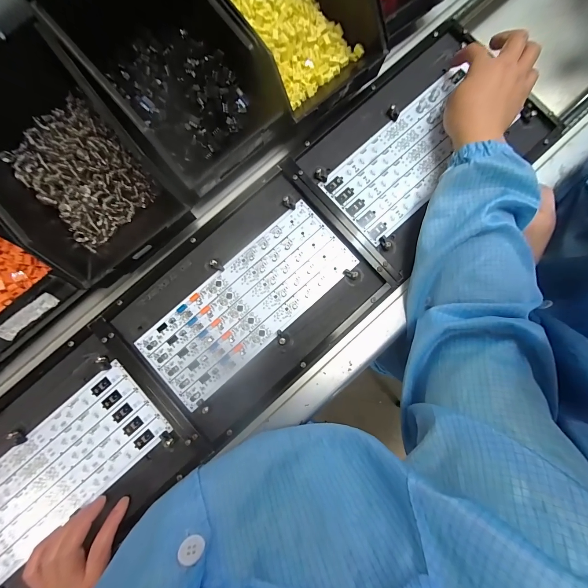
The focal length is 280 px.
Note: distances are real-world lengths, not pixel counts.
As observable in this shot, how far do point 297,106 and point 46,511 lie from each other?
1.960 ft

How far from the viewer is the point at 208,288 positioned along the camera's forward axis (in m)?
0.38

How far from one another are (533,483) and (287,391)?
9.59 inches

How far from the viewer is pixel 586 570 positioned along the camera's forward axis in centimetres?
15.7

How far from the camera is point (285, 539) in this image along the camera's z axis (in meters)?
0.23

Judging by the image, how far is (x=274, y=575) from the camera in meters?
0.20

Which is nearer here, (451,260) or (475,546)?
(475,546)

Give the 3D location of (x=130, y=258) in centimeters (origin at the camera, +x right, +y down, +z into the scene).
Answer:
(-19.1, -4.2, 33.1)

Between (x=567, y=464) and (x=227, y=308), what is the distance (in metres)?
0.35

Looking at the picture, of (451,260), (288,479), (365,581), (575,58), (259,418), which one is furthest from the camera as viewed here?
(575,58)

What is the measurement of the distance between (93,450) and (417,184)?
55.6 centimetres

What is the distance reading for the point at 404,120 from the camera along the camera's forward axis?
15.86 inches

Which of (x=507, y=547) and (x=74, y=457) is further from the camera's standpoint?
(x=74, y=457)

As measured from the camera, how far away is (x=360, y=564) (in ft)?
0.65

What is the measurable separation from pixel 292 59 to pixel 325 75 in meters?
0.04

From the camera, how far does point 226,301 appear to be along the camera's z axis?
38.3cm

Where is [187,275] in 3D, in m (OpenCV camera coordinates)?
(-0.145, -0.025, 0.385)

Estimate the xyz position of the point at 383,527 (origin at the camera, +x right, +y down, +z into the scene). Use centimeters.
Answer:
(6.8, 17.6, 21.4)

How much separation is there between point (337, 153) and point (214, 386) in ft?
1.18

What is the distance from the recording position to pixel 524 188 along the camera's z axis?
304 millimetres

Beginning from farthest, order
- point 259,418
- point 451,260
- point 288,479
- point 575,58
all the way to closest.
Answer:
1. point 575,58
2. point 259,418
3. point 451,260
4. point 288,479

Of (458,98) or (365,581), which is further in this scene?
(458,98)

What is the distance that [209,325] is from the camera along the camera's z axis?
0.38m
